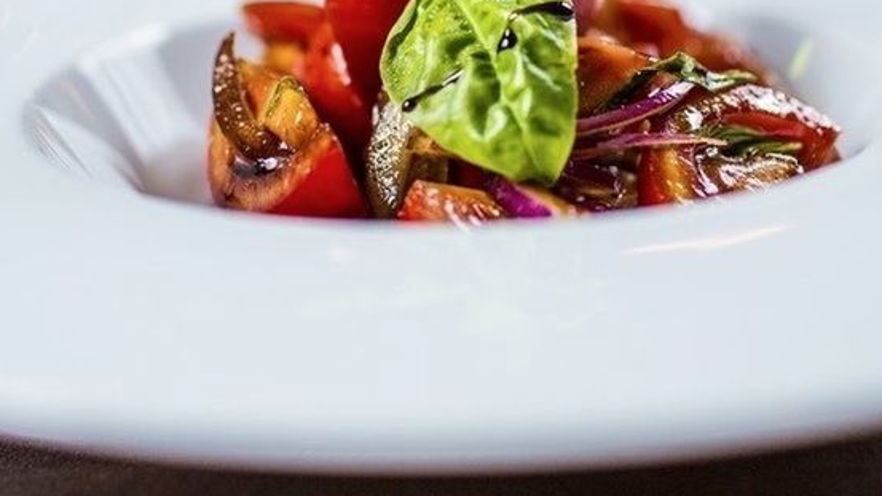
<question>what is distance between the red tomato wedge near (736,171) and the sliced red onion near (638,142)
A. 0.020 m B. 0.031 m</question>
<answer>A.</answer>
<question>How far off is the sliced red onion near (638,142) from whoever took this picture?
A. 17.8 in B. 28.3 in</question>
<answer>A.</answer>
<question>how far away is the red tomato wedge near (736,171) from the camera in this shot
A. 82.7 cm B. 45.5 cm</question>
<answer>B.</answer>
